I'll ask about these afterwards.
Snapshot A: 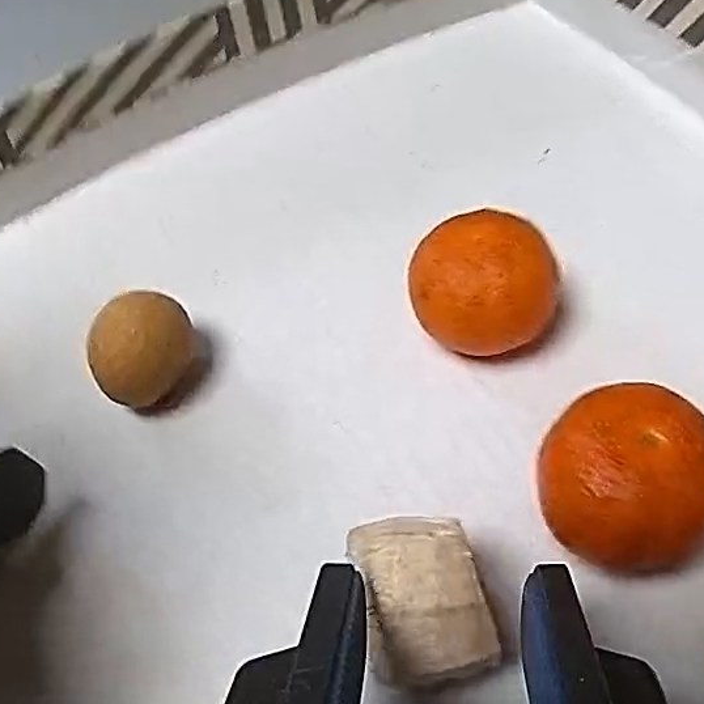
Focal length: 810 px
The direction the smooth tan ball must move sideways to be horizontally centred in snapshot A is right.
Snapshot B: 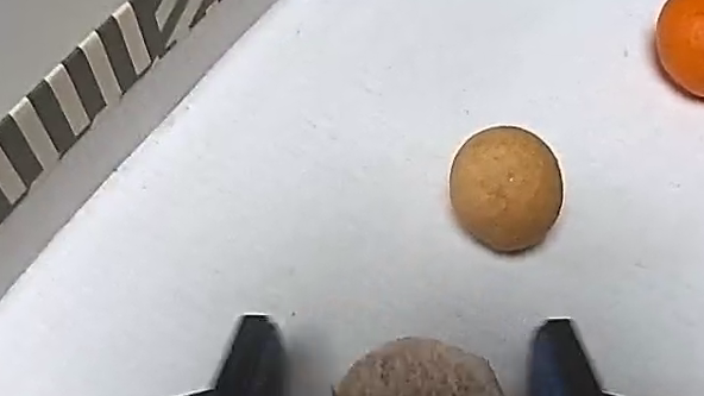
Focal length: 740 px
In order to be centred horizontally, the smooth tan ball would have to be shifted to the left.
